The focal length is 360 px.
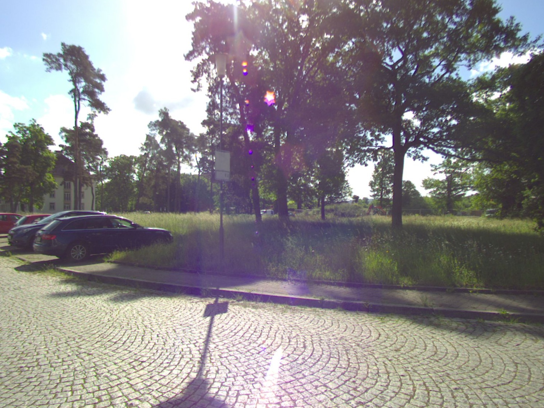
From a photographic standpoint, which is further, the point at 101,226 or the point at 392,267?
the point at 101,226

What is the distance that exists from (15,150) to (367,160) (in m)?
56.7

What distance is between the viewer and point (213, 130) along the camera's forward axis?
7084 centimetres

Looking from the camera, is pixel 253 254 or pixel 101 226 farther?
pixel 101 226

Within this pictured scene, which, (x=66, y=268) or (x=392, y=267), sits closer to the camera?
(x=392, y=267)

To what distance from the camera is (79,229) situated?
11.1 metres

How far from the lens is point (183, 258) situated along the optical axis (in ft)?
31.7

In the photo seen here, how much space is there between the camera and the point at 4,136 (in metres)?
67.5

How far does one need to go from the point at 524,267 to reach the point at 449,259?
1846mm

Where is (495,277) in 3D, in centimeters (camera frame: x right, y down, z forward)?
(436, 141, 741)

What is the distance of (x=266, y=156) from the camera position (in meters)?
35.7

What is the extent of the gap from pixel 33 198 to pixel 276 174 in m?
59.2

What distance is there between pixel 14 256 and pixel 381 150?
2022 centimetres

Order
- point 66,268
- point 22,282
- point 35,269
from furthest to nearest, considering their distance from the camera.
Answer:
point 35,269, point 66,268, point 22,282

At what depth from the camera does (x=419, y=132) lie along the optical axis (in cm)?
2273

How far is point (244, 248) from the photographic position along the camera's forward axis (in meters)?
9.52

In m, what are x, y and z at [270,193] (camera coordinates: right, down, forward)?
(-0.22, -1.14, 40.34)

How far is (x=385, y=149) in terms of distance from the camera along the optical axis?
925 inches

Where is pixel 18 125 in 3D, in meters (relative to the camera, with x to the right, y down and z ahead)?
(-47.78, -14.45, 66.22)

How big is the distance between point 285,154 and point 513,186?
2463cm

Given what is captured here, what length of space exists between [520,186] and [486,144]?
2100cm

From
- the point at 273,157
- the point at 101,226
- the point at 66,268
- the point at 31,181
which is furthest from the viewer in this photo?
the point at 31,181

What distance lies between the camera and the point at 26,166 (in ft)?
219
